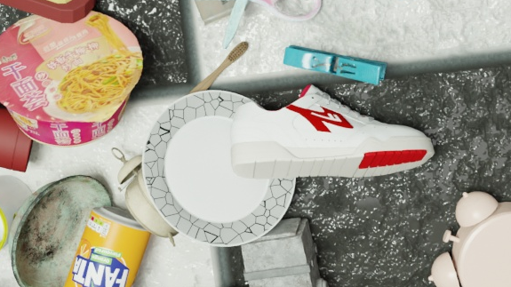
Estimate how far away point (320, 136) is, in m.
0.915
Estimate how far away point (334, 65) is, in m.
0.954
